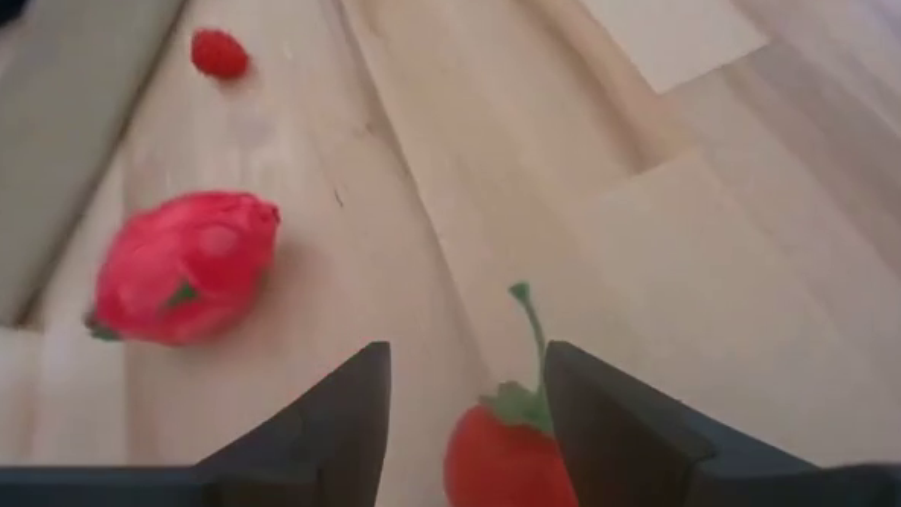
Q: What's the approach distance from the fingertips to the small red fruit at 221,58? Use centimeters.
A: 17.0 cm
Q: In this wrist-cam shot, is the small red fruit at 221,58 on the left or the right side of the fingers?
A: left
